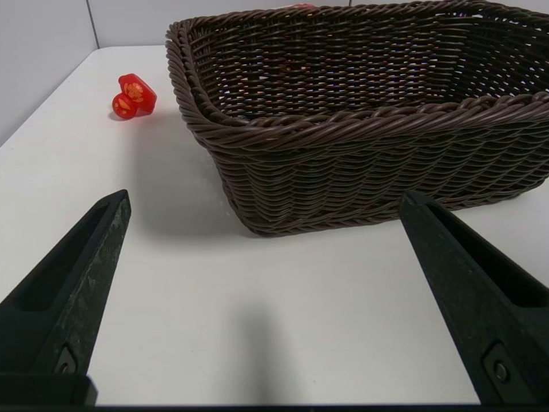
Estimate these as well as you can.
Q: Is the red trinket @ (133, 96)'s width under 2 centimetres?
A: No.
